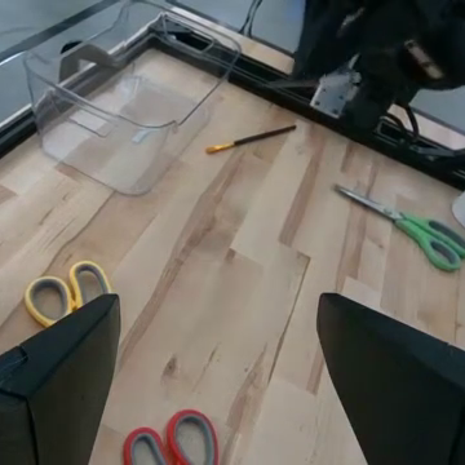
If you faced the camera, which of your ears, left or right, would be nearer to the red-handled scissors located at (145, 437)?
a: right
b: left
a
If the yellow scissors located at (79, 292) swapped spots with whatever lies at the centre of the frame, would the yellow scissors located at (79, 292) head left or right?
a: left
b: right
b
